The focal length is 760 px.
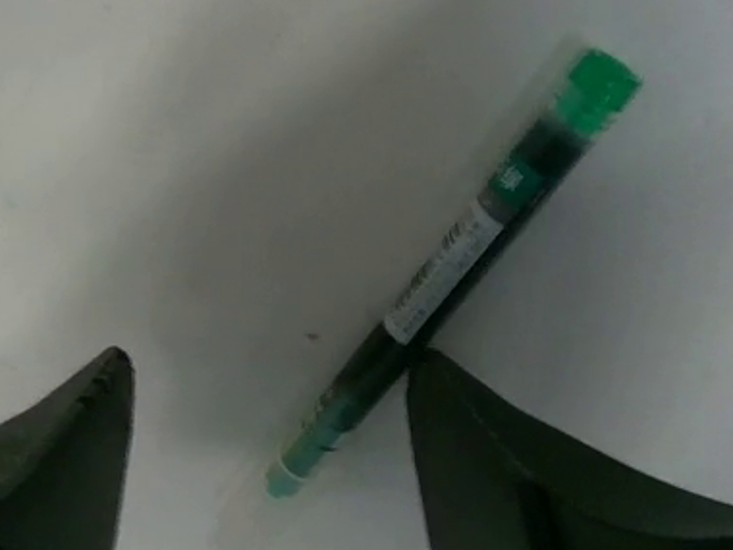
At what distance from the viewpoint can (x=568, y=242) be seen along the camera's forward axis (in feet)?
0.429

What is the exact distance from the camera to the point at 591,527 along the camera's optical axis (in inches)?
2.60

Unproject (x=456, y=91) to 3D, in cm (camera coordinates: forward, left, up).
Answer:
(12.1, -1.4, 2.9)

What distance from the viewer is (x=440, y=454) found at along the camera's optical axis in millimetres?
121

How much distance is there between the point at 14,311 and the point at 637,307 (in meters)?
0.128

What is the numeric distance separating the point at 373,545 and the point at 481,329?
66mm

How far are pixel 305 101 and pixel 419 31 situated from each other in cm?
2.2

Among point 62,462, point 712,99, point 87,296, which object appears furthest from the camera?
point 87,296

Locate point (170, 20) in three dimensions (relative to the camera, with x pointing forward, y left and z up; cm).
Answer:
(12.3, 3.3, 4.3)

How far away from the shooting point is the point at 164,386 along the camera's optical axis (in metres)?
0.166

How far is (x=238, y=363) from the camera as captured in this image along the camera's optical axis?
158 millimetres

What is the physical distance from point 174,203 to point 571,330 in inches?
3.00

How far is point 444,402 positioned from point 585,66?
0.055 m

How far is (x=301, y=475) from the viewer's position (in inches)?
6.67

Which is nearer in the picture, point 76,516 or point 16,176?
point 76,516

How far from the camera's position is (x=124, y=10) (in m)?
0.124

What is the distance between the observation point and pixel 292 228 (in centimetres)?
13.9

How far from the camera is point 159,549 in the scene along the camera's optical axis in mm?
195

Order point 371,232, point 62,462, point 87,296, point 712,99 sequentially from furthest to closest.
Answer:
point 87,296, point 371,232, point 712,99, point 62,462

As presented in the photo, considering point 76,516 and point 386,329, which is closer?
point 76,516

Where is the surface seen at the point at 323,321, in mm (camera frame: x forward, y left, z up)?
(148, 9, -9)
